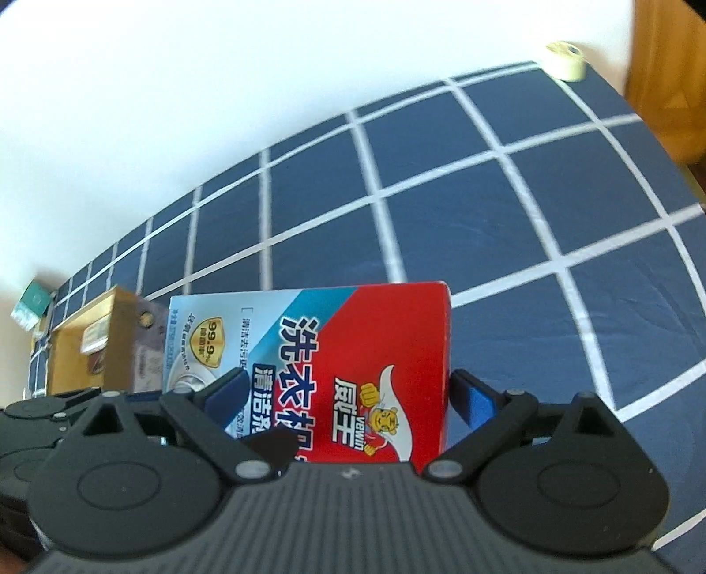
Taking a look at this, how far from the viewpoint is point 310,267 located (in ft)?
1.150

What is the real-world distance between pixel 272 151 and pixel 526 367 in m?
0.445

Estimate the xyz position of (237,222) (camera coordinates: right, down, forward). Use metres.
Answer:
(-0.155, -0.100, 0.434)

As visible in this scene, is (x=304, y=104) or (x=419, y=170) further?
(x=304, y=104)

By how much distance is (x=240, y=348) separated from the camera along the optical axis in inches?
5.86

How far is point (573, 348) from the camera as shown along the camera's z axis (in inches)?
8.54

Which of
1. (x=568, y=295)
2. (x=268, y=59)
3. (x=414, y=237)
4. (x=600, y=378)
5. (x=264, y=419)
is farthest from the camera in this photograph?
(x=268, y=59)

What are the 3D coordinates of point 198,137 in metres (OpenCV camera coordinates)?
(-0.252, -0.263, 0.466)

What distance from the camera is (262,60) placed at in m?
0.362

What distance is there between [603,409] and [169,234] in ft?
1.988

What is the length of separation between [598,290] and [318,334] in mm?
240

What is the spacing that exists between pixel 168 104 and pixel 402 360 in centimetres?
52.0

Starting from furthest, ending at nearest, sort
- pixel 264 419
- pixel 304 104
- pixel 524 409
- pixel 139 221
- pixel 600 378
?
pixel 139 221 > pixel 304 104 > pixel 600 378 > pixel 264 419 > pixel 524 409

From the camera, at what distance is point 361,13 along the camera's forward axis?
309 mm

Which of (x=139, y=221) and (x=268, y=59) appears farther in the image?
(x=139, y=221)

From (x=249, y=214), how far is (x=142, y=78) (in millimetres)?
290

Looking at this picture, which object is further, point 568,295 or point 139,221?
point 139,221

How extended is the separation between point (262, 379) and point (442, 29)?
469mm

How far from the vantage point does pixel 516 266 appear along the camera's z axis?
0.259 m

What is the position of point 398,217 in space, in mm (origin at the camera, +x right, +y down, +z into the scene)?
(51, -79, 326)

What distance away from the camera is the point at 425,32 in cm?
33.3

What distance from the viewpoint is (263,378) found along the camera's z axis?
141 millimetres

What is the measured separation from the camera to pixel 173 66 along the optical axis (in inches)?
13.37
